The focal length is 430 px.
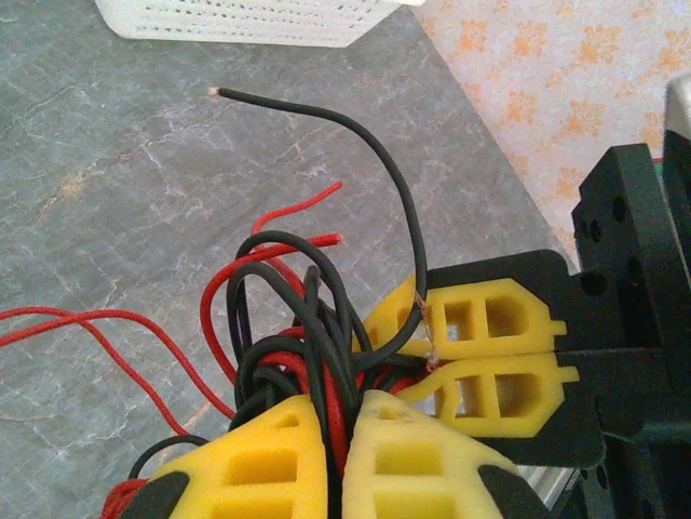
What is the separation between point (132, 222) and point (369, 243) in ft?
0.677

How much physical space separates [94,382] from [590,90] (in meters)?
0.670

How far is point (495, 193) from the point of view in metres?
0.569

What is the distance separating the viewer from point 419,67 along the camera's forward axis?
1.977 ft

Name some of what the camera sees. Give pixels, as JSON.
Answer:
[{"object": "black strand", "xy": [325, 358]}]

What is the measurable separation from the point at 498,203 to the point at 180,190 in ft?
1.344

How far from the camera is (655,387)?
91 millimetres

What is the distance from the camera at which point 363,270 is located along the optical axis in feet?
1.270

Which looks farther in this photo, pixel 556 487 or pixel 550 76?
pixel 550 76

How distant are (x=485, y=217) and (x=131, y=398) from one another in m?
0.436

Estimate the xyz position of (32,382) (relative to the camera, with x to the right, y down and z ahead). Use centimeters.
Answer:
(-16.6, 6.6, 22.8)

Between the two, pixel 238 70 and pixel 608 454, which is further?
pixel 238 70

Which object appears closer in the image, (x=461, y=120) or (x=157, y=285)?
(x=157, y=285)

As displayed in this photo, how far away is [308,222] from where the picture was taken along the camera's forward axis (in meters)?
0.377

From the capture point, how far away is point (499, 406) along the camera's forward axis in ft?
0.348

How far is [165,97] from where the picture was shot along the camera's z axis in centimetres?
35.0

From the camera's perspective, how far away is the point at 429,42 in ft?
2.142

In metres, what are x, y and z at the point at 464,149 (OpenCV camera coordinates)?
(0.169, -0.150, 0.574)
